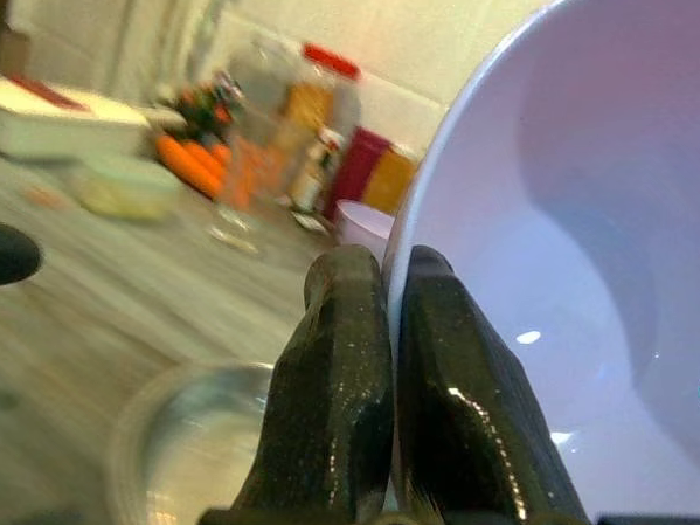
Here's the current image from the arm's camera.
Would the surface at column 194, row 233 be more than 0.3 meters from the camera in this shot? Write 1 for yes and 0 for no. 1
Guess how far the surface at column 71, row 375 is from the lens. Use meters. 0.262 meters.
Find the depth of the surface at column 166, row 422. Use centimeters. 23.4 centimeters.
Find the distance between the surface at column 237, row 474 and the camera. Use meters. 0.246 meters.
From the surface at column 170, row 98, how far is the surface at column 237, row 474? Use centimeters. 93.1 centimeters.
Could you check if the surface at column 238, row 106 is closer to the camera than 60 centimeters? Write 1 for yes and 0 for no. 0
